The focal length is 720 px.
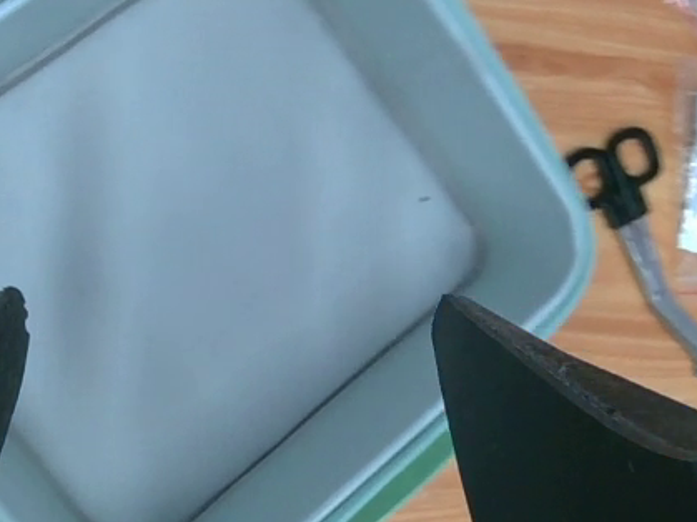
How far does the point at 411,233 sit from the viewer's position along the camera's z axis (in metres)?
0.370

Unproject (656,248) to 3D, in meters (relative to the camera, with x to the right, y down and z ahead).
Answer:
(0.166, -0.008, 0.422)

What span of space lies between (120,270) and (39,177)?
0.056m

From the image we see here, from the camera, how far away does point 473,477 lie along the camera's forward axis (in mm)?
135

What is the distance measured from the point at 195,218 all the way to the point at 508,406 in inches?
9.32

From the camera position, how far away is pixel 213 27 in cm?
33.2

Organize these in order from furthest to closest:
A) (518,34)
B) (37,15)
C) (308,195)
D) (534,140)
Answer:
(518,34) > (308,195) > (534,140) > (37,15)

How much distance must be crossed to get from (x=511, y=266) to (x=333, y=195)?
0.090 metres

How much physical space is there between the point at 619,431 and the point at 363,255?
27.4cm

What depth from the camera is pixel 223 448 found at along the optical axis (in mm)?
337

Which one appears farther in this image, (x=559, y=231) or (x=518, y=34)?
(x=518, y=34)

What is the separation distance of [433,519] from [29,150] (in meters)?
0.267

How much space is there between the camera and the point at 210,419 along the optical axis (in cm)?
33.5

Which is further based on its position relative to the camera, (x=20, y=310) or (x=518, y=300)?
(x=518, y=300)

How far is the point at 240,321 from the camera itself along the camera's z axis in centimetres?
33.9

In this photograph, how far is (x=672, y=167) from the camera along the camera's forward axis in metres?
0.424

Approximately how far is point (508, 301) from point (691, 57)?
20.4cm

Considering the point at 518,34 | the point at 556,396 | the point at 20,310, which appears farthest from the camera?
the point at 518,34

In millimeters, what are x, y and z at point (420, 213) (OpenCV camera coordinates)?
(34, -24, 372)

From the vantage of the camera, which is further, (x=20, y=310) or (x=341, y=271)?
(x=341, y=271)

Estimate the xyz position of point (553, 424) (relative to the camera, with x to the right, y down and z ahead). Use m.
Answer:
(0.027, 0.022, 0.102)

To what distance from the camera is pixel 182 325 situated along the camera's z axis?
32.9cm

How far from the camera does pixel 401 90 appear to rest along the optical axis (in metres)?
0.352
